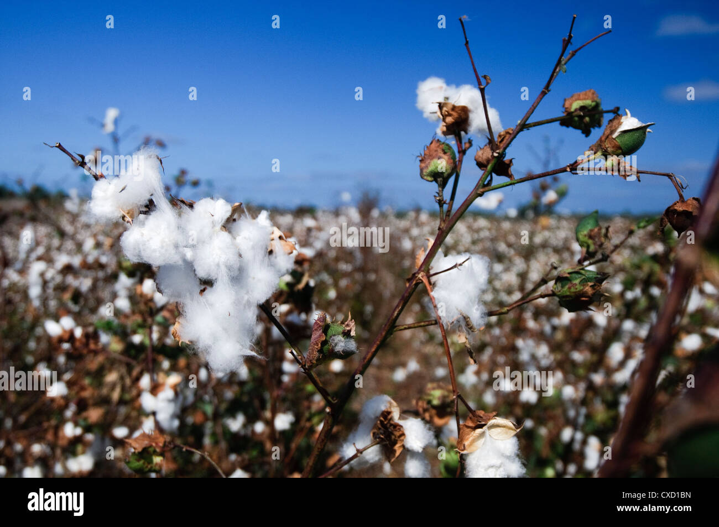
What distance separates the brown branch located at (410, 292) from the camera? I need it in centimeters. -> About 34.8 cm
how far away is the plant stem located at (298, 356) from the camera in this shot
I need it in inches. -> About 13.7 in
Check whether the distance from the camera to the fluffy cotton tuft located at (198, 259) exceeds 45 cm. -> No
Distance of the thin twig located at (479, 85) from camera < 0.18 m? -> No
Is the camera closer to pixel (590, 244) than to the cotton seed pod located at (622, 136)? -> No
